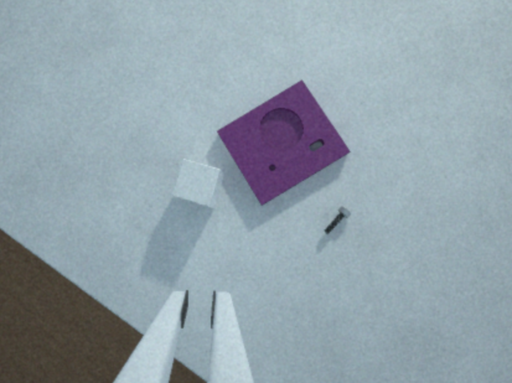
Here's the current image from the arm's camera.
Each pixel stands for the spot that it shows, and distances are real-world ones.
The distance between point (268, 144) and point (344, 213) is 92 millimeters.
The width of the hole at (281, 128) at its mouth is 40 millimeters.
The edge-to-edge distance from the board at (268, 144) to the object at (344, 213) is 37 millimeters.
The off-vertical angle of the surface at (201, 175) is 90°.
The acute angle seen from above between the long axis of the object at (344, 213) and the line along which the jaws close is 48°.
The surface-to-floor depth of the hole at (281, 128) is 5 millimeters.
